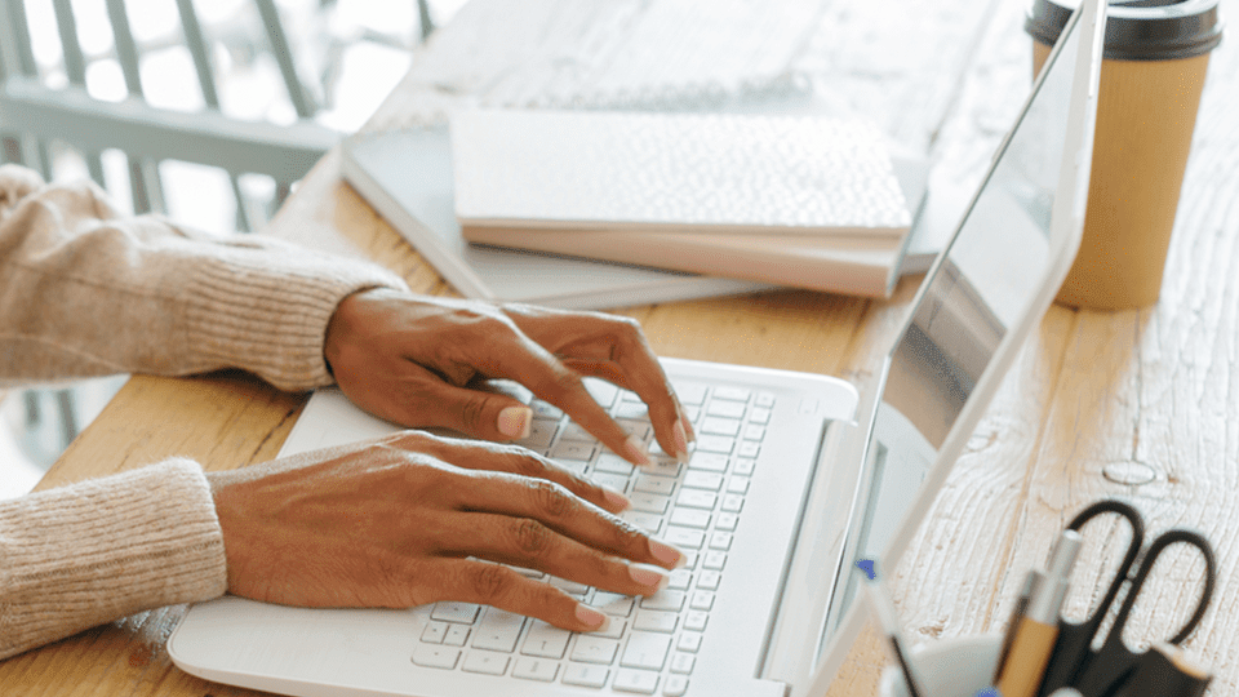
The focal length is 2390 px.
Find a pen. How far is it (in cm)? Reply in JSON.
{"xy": [1035, 635], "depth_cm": 83.1}
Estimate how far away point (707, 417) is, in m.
1.200
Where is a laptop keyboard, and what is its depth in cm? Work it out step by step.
Position in the image: (657, 510)
Opposite edges: (524, 678), (762, 391)
Size in the image = sqrt((762 - 524)^2 + (678 - 391)^2) = 373 px
Real size: about 16.5 cm
Distance from the camera = focal length * real size / size in the image = 2390 * 16.5 / 373 = 105.7 cm
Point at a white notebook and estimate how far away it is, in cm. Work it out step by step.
Position in the image: (676, 172)
Opposite edges: (457, 161), (900, 187)
Size in the image = sqrt((900 - 457)^2 + (187 - 161)^2) = 444 px
Real size: about 25.7 cm
Distance from the camera = focal length * real size / size in the image = 2390 * 25.7 / 444 = 138.3 cm
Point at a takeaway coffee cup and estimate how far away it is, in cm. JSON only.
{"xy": [1135, 124], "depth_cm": 124.7}
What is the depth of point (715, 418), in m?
1.198
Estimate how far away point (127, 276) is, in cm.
130.3
